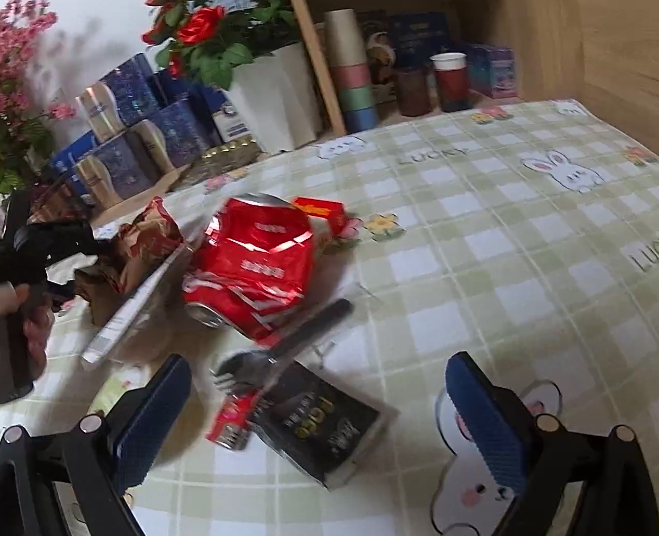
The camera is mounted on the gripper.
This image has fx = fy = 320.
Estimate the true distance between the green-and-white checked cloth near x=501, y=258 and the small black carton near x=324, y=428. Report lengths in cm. 17.5
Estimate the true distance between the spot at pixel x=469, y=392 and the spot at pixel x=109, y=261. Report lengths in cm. 35.2
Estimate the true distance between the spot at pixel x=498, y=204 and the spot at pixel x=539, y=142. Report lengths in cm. 17.8
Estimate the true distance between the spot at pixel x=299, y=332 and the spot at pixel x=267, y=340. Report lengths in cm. 2.2
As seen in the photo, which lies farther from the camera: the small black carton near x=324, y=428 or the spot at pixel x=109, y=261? spot at pixel x=109, y=261
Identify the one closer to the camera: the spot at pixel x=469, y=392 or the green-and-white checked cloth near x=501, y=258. spot at pixel x=469, y=392
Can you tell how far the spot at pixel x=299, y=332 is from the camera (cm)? 20.8
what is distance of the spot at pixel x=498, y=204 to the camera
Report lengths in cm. 26.5
